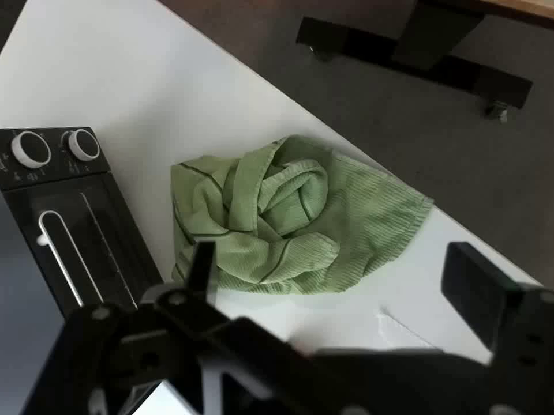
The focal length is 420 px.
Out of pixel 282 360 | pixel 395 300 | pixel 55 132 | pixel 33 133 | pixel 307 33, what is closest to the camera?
pixel 282 360

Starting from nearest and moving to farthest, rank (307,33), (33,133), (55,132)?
1. (33,133)
2. (55,132)
3. (307,33)

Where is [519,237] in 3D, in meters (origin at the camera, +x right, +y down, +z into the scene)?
(0.703, 0.089, 1.279)

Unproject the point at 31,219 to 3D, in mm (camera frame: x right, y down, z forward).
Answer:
(-275, 14, 458)

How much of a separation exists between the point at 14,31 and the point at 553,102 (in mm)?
1310

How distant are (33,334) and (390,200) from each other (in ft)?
1.52

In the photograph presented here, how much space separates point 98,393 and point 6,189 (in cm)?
44.8

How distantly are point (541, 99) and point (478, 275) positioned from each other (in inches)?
51.85

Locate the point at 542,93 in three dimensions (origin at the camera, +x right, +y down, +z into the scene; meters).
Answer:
(0.733, -0.316, 1.227)

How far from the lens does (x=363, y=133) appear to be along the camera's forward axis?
130.6 cm

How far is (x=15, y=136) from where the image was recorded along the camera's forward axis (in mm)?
474

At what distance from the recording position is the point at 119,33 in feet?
1.98

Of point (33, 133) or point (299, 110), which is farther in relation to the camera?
point (299, 110)

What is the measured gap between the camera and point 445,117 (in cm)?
127.0

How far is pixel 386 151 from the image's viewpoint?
1.30 metres

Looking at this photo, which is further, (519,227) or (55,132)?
(519,227)

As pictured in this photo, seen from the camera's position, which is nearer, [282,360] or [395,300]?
[282,360]

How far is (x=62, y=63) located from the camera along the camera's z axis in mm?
624

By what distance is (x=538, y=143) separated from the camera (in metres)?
1.24

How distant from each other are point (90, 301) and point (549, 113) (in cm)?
128.7

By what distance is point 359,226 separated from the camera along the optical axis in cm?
58.7

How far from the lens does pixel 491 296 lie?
5.24 inches

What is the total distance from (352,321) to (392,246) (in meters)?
0.12
